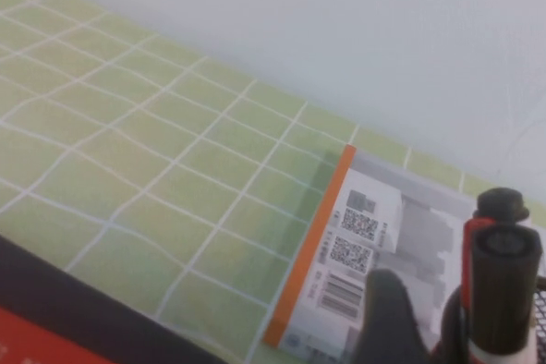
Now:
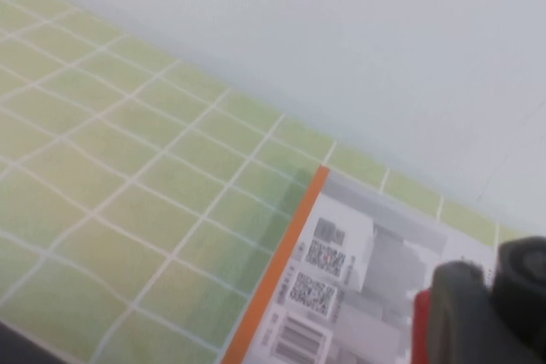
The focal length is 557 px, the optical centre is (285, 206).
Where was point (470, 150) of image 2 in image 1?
[488, 125]
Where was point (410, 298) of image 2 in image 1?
[441, 258]
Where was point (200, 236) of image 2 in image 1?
[241, 209]
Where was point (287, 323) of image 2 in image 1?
[330, 280]
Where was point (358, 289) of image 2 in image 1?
[393, 251]
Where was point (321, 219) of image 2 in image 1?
[352, 191]
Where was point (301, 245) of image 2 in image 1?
[336, 213]
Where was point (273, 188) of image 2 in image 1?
[304, 166]
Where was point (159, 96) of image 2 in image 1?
[191, 88]
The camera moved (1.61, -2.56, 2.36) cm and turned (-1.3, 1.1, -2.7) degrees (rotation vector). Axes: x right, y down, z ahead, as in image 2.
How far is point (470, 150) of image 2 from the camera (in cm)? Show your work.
In image 1: (488, 125)
Lens distortion: small
With the camera's turn undone = (488, 125) rotated by (1.3, -1.1, 2.7) degrees = (480, 122)
Shift in y = 122 - 150 = -28 px
Pixels from centre = 122 - 206 = -84 px
Depth = (focal length · move down - pixels from centre · move ahead) / shift = (557 · (-2.56) - (-84) · 2.36) / (-28) = (-1425.92 - (-198.24)) / (-28) = -1227.68 / (-28) = 43.8 cm
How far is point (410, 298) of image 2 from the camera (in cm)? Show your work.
In image 1: (441, 258)
Lens distortion: small
With the camera's turn undone = (441, 258) rotated by (1.3, -1.1, 2.7) degrees = (427, 252)
Shift in y = 252 - 298 = -46 px
Pixels from centre = 252 - 206 = 46 px
Depth = (focal length · move down - pixels from centre · move ahead) / shift = (557 · (-2.56) - 46 · 2.36) / (-46) = (-1425.92 - 108.56) / (-46) = -1534.48 / (-46) = 33.4 cm
